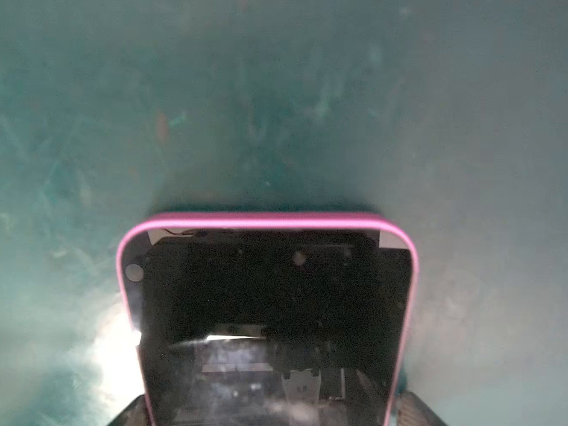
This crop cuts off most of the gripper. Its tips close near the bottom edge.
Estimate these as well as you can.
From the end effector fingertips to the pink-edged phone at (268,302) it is 4cm.
